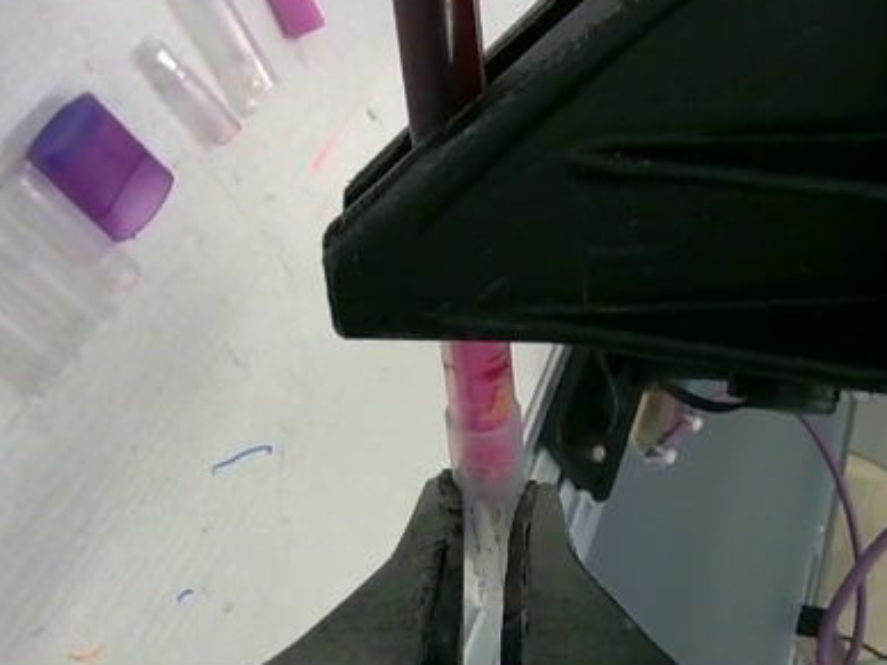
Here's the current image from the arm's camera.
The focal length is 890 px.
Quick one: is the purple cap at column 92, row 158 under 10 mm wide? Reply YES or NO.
NO
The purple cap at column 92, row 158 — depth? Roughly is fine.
It's 229 mm away.
